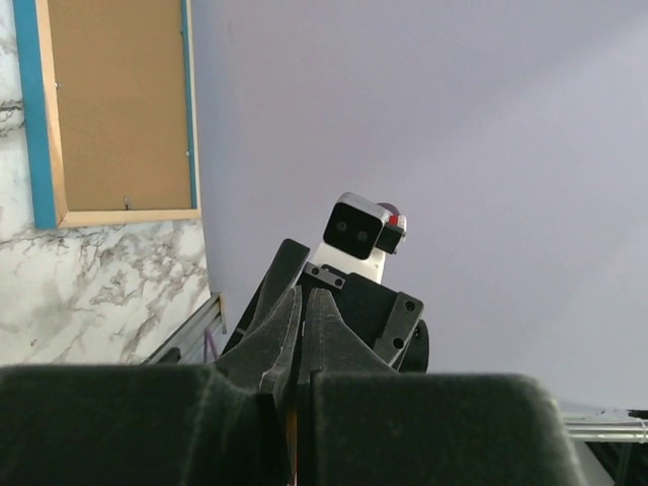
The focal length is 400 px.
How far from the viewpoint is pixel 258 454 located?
0.184 feet

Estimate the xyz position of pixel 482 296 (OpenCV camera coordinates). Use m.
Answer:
(0.306, 0.095, 0.777)

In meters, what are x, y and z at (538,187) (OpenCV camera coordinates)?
(0.387, -0.110, 0.720)

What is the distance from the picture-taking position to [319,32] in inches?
26.76

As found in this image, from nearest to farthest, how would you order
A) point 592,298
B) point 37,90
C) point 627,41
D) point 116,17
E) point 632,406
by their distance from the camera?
point 37,90 → point 116,17 → point 627,41 → point 592,298 → point 632,406

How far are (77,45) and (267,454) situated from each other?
1.554 ft

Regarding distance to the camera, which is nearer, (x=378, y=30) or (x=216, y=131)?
(x=378, y=30)

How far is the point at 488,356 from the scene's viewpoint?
808 millimetres

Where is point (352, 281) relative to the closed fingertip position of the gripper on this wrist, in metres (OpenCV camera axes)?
(0.026, 0.007, 0.153)

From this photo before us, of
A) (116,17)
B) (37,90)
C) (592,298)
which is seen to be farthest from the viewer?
(592,298)

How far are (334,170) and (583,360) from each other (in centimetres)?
63.4

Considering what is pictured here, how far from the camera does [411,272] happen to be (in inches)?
30.47

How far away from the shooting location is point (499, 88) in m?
0.68

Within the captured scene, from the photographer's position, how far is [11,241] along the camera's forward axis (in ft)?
1.07

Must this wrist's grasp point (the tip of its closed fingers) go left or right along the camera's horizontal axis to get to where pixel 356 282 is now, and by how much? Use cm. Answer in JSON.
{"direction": "right", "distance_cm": 2.9}

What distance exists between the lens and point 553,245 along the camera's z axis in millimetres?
744

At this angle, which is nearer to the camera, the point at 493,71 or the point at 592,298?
the point at 493,71

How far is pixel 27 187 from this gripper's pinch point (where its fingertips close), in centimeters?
32.8

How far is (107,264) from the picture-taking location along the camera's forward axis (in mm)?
453

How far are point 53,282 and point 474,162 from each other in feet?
2.15

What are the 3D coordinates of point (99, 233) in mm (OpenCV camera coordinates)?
(-253, -16, 439)

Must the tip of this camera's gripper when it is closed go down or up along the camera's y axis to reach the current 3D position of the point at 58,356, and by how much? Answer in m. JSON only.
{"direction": "down", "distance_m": 0.086}

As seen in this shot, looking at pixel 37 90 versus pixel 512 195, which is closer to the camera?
pixel 37 90

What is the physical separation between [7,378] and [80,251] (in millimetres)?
440

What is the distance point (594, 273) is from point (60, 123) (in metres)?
0.87

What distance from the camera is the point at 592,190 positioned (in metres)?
0.72

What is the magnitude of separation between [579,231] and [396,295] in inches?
24.06
